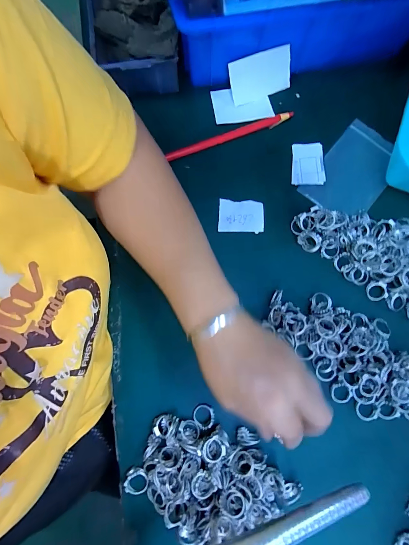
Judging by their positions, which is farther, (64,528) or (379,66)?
(379,66)

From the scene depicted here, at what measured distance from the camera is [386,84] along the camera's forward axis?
350mm

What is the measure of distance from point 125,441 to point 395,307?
1.054 feet

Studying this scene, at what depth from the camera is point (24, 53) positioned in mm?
139

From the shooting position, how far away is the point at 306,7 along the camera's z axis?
0.286 meters

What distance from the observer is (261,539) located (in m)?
0.192

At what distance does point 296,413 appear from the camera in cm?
21.3

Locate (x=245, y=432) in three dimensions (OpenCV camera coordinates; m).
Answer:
(0.042, 0.163, 0.289)

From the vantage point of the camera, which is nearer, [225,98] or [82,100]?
[82,100]

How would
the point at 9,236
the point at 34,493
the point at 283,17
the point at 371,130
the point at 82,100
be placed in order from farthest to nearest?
the point at 371,130 > the point at 283,17 > the point at 34,493 > the point at 82,100 > the point at 9,236

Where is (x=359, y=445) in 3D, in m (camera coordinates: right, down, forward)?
(0.166, 0.185, 0.304)

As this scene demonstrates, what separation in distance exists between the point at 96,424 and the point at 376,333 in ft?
1.070

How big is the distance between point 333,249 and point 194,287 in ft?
0.589

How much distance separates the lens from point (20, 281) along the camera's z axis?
0.505 ft

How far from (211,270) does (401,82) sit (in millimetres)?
342

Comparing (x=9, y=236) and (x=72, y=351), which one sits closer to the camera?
(x=9, y=236)

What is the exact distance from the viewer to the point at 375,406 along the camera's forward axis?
293mm

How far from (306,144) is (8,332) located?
1.180 ft

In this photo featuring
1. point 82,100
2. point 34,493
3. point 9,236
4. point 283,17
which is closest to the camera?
point 9,236

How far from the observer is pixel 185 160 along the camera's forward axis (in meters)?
0.348

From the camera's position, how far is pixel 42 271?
0.168m

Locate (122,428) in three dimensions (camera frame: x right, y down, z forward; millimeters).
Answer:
(-84, 160, 290)

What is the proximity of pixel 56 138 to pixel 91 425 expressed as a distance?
291mm
